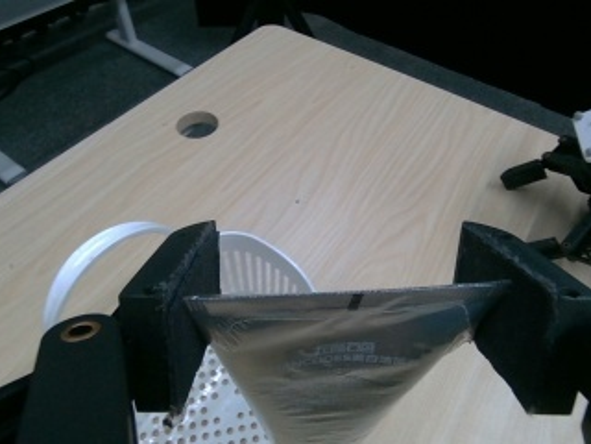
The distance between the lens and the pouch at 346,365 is 7.8cm.
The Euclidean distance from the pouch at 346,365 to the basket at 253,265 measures 20.8cm.
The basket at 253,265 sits 28.2cm from the camera.
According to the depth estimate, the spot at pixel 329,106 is 50.8cm from the camera.
